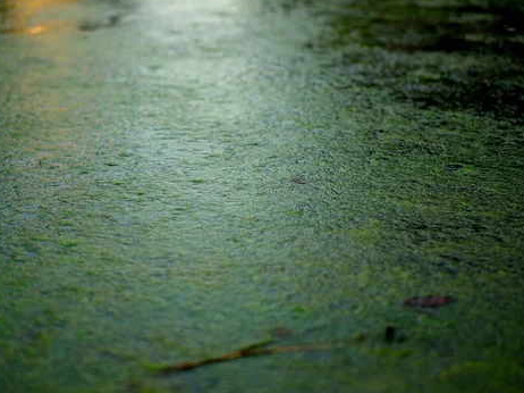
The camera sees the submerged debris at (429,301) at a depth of 1.4 m.
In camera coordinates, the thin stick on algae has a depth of 1.3 m.
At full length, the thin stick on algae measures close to 0.2 m.
